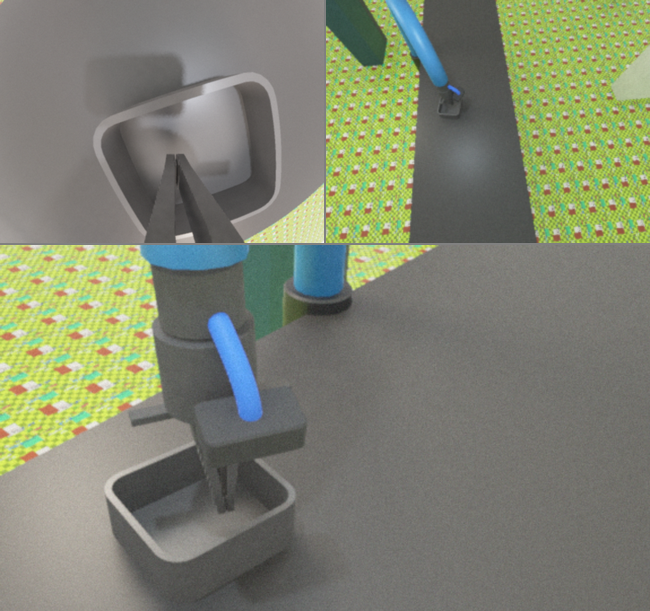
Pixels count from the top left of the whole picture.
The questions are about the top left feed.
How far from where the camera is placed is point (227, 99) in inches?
4.70

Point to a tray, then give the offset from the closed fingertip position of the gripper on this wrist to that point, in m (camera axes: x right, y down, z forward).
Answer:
[210,141], offset (0.031, -0.015, 0.015)

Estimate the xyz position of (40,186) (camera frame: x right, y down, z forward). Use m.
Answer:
(-0.159, 0.086, 0.152)

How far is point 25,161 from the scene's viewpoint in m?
0.14

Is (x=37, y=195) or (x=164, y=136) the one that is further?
(x=37, y=195)

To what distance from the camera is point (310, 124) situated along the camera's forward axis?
0.405 ft

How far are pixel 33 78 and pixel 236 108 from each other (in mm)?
199

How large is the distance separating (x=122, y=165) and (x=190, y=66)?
0.09 metres

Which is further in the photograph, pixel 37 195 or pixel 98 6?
pixel 37 195

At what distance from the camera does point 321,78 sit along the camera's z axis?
111 millimetres

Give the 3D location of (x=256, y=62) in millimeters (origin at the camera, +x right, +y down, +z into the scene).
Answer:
(83, -52, 114)

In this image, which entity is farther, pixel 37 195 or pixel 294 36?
pixel 37 195

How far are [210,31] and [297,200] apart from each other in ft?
0.80

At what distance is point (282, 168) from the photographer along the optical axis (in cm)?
13.5

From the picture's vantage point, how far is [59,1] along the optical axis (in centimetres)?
10.5

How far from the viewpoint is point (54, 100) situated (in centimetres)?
12.7

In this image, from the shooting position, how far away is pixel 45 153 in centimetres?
14.0

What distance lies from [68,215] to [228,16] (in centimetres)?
29.0
